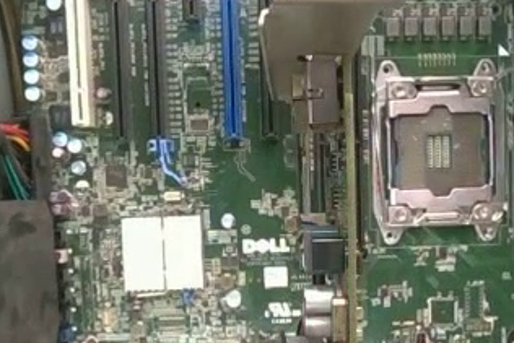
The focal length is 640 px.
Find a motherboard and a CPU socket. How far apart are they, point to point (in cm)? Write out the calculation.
Motherboard: at (200, 217), depth: about 36.1 cm
CPU socket: at (439, 143), depth: about 36.1 cm
Difference in the image plane: about 14.1 cm
Depth difference = 36.1 - 36.1 = 0.0 cm
Straight-line distance = sqrt(difference in the image plane^2 + depth difference^2) = sqrt(14.1^2 + 0.0^2) = 14.1 cm
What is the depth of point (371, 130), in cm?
36.0
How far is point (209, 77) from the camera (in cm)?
35.6
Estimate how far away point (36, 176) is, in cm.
33.6
